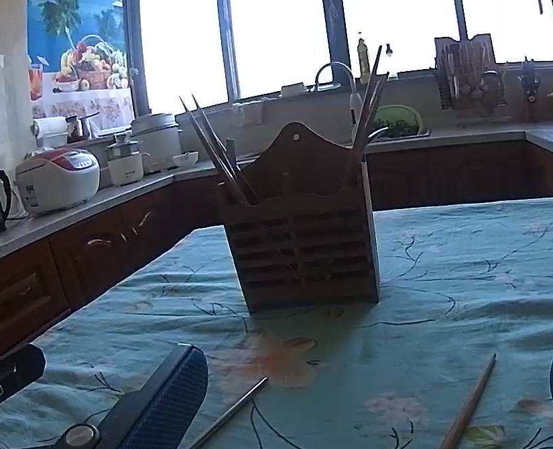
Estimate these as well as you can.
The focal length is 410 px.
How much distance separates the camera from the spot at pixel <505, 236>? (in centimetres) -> 46.5 centimetres
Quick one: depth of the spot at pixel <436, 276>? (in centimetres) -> 41.0 centimetres
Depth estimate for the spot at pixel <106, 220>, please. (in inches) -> 52.9 inches
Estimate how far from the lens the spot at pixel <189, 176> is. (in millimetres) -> 1677 millimetres
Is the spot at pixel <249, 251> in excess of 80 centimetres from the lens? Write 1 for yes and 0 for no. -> 0
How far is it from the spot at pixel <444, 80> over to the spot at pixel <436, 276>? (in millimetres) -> 1475 millimetres
